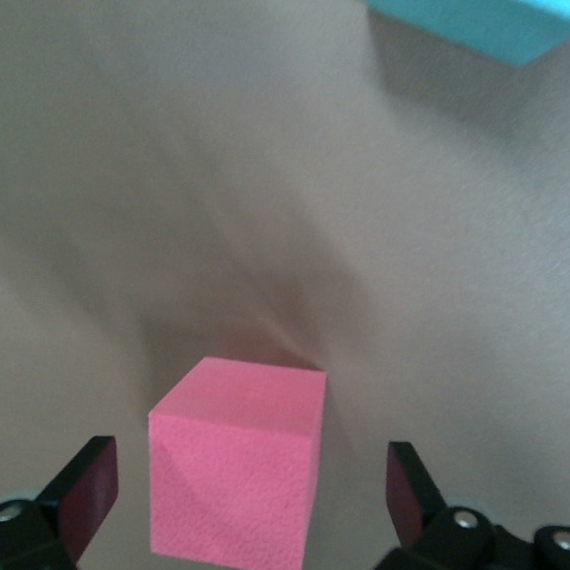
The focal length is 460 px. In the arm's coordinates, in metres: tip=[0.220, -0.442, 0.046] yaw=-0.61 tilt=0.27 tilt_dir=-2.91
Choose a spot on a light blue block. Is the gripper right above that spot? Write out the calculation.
Light blue block: pixel (511, 30)
Where the gripper would land: (252, 464)
Gap right in the image ≈ 0.075 m
Gap up in the image ≈ 0.139 m
Image right, in the arm's axes = (cos(yaw), sin(yaw)) = (cos(-0.61), sin(-0.61)) = (0.820, -0.573)
Image up, in the arm's axes = (-sin(yaw), cos(yaw)) = (0.573, 0.820)
Move = gap right × image right + gap up × image up = 0.075 × (0.820, -0.573) + 0.139 × (0.573, 0.820) = (0.141, 0.071) m
Target = tip + move = (0.220, -0.442) + (0.141, 0.071) = (0.361, -0.371) m
Length of the move = √(0.141² + 0.071²) = 0.158 m
Lined up (within 0.02 m)? 0.158 ≥ 0.02, so no
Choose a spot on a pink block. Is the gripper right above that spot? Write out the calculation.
Pink block: pixel (234, 434)
Where the gripper would land: (252, 464)
Gap right in the image ≈ -0.001 m
Gap up in the image ≈ 0.021 m
Image right, in the arm's axes = (cos(yaw), sin(yaw)) = (cos(-0.61), sin(-0.61)) = (0.820, -0.573)
Image up, in the arm's axes = (-sin(yaw), cos(yaw)) = (0.573, 0.820)
Move = gap right × image right + gap up × image up = -0.001 × (0.820, -0.573) + 0.021 × (0.573, 0.820) = (0.011, 0.018) m
Target = tip + move = (0.220, -0.442) + (0.011, 0.018) = (0.231, -0.424) m
Length of the move = √(0.011² + 0.018²) = 0.021 m
Lined up (within 0.02 m)? 0.021 ≥ 0.02, so no
